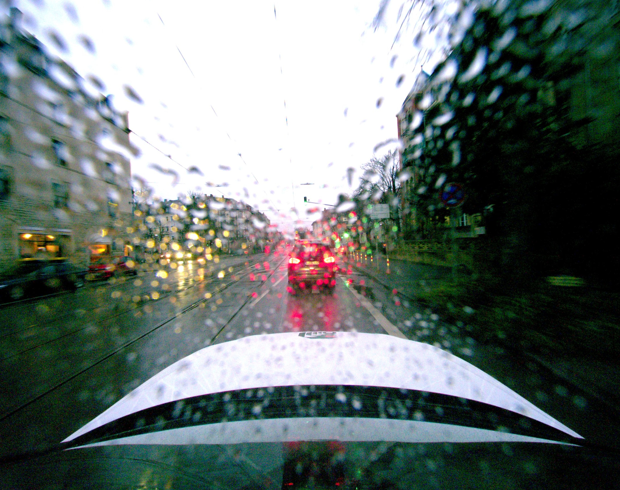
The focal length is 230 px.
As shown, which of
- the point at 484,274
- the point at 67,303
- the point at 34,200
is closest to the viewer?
the point at 484,274

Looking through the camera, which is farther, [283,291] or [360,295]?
[283,291]

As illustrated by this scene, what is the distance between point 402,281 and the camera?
29.4ft

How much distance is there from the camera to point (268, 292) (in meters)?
7.72

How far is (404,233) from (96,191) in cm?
2991

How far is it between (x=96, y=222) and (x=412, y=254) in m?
27.6

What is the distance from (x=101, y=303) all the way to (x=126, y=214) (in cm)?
2360

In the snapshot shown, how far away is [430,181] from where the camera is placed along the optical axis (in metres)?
8.52

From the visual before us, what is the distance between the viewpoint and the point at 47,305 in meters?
7.68

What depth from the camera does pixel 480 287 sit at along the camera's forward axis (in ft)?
15.7

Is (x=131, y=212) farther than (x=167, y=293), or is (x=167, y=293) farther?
(x=131, y=212)

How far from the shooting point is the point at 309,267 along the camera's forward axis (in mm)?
8124

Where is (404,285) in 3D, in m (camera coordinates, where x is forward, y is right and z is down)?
(8.21, 3.19, 1.47)

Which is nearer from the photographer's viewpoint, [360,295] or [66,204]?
[360,295]

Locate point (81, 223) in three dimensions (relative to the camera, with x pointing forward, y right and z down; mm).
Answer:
(20098, -20149, -1728)

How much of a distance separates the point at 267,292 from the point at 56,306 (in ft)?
21.3

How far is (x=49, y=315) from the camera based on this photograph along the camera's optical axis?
19.5 ft

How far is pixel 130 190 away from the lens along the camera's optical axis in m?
26.4

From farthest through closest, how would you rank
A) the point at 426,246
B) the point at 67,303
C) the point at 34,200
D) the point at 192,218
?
the point at 192,218
the point at 34,200
the point at 426,246
the point at 67,303

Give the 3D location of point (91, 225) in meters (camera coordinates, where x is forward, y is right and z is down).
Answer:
(21.11, -20.32, -1.67)

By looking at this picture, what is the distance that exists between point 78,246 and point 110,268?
7866 millimetres

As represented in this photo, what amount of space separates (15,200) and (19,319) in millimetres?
16250

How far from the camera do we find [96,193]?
21887 millimetres
